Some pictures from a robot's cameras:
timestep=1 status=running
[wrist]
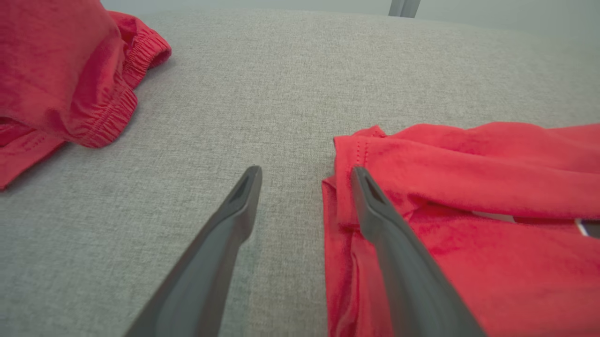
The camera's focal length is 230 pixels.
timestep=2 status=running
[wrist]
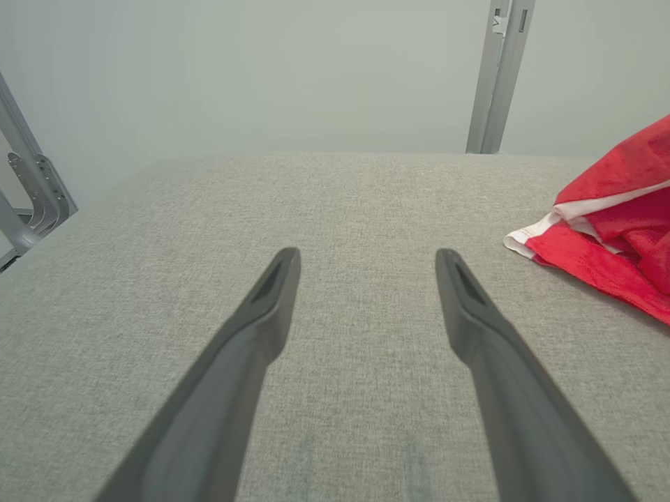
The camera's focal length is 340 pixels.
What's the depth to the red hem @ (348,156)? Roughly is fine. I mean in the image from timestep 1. approx. 12 centimeters
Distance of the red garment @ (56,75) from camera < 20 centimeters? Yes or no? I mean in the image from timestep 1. yes
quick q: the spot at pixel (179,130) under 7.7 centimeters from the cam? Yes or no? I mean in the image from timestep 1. no
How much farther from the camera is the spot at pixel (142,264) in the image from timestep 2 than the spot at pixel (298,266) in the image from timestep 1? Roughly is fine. 16 centimeters
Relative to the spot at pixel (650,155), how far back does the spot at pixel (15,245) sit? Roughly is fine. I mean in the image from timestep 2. approx. 57 centimeters
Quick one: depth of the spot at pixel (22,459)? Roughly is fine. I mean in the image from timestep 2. approx. 17 centimeters
